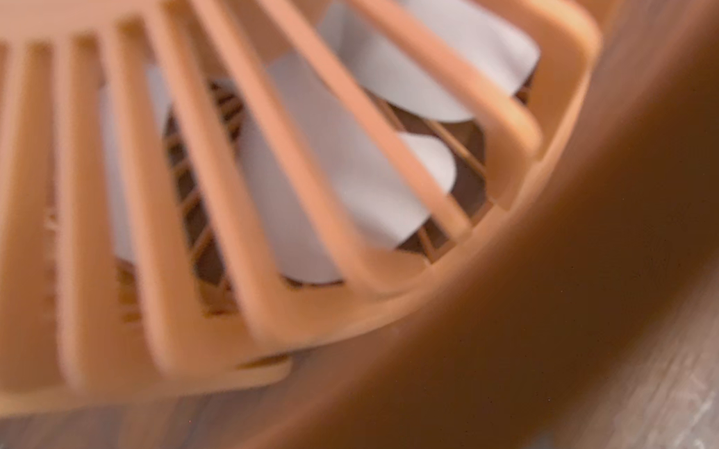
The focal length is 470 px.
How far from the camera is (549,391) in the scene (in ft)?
0.33

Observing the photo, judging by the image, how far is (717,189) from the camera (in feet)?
0.30

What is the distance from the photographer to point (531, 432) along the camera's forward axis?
0.10 m

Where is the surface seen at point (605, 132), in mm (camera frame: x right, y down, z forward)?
(57, -20, 100)

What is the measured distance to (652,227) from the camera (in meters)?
0.10

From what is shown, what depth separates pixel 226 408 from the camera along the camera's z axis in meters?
0.12

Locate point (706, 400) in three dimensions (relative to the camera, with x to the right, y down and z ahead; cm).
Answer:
(7.4, 3.5, 9.1)

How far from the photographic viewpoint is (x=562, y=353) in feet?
0.33

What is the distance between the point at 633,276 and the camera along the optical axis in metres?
0.10

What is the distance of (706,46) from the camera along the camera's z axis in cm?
9.5

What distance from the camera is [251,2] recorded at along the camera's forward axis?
0.06m

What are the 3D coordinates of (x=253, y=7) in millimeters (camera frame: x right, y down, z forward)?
(-12, -24, 57)
